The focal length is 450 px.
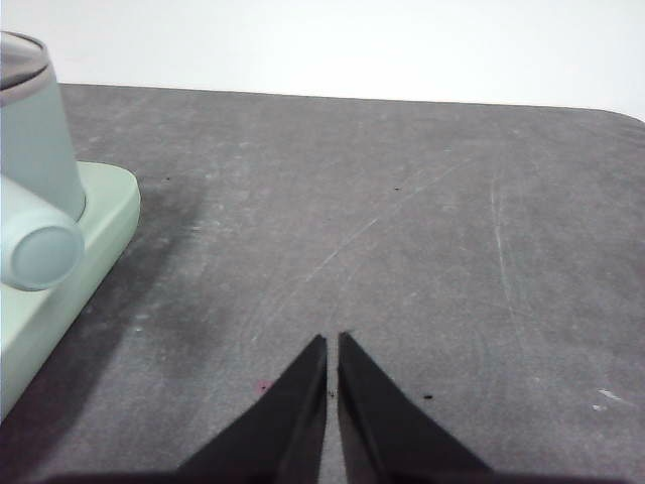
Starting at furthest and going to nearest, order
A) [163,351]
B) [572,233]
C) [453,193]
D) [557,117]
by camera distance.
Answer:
[557,117], [453,193], [572,233], [163,351]

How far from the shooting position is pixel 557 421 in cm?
23.8

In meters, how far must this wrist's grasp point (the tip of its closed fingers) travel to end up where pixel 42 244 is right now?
0.111

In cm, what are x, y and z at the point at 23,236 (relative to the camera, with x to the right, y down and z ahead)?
(-10.4, -0.1, 15.4)

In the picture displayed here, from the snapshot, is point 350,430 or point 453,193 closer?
point 350,430

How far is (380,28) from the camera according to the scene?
632 mm

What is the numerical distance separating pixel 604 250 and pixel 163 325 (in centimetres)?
34.1

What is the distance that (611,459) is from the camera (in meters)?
0.221

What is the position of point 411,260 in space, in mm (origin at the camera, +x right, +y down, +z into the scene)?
(62, 15, 349)

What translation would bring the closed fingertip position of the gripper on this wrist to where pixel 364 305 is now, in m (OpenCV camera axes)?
(0.022, 0.014, 0.183)

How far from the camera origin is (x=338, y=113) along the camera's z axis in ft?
2.049

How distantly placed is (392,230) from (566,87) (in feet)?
1.498

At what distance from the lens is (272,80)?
0.672 m

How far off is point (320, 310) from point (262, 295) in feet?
0.137

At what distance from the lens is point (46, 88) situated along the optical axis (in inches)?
9.28

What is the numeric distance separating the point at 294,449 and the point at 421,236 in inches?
12.48

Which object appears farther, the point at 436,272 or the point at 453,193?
the point at 453,193

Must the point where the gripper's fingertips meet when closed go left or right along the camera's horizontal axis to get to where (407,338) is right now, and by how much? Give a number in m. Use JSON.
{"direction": "right", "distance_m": 0.047}

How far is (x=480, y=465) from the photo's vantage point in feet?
0.221

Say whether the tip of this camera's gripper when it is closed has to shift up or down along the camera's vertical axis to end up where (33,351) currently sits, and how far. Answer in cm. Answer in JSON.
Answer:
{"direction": "down", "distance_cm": 2.2}

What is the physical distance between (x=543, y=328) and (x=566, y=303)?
3.7cm

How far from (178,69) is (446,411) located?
24.25 inches

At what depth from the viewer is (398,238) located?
1.226ft

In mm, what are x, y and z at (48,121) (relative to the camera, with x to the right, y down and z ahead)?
(-147, -62, 239)

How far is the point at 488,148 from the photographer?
0.543 metres

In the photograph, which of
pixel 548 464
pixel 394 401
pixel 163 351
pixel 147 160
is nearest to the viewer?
pixel 394 401
